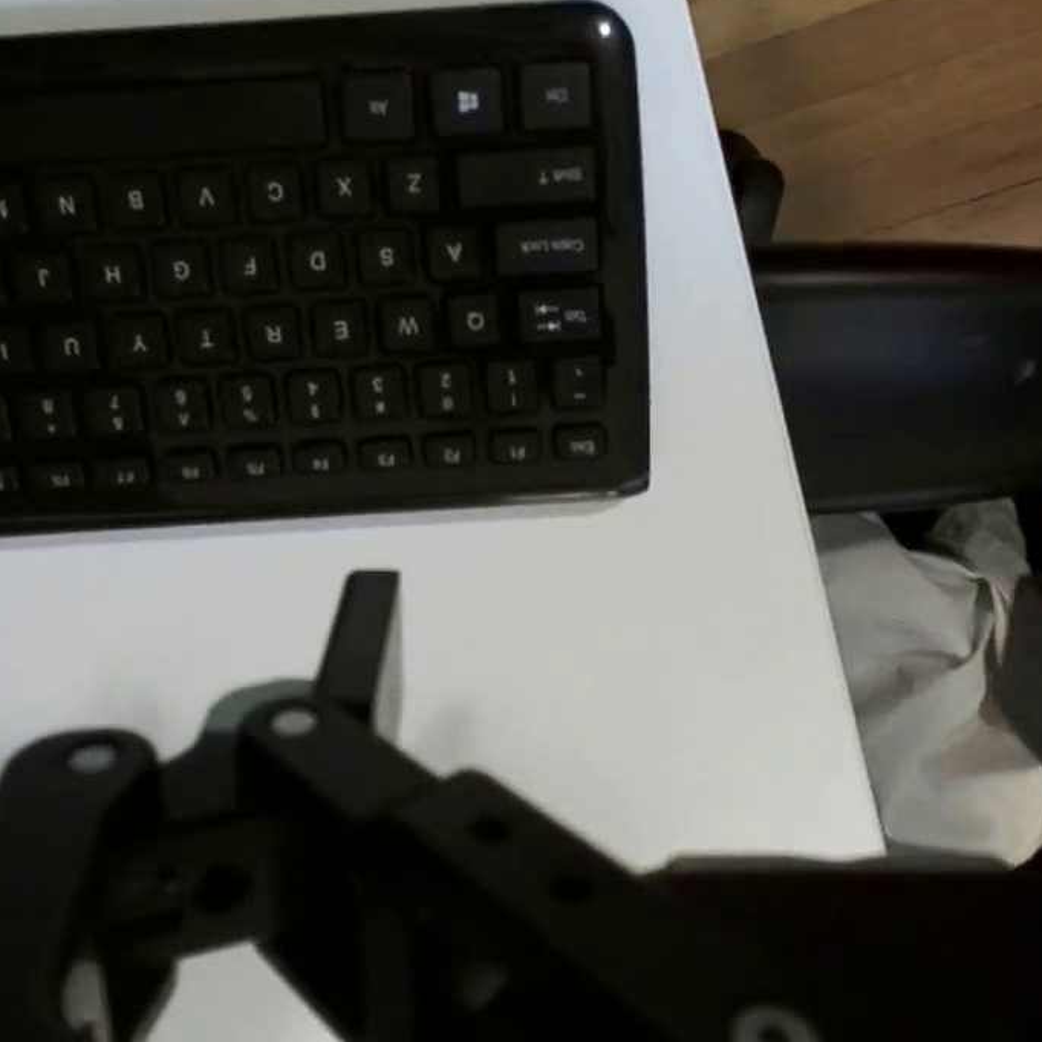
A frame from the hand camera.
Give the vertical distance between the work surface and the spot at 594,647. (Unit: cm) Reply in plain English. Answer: Its height is 0.0 cm.
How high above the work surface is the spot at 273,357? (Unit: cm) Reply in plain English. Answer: It's 1.8 cm up.
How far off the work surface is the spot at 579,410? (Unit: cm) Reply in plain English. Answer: It's 1.7 cm up.
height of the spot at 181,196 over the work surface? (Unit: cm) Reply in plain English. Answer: Its height is 1.6 cm.
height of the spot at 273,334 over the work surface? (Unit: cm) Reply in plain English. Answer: It's 1.7 cm up.
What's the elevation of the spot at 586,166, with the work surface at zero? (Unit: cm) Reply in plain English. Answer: It's 1.7 cm up.
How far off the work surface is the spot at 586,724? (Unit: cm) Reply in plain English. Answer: Its height is 0.0 cm.
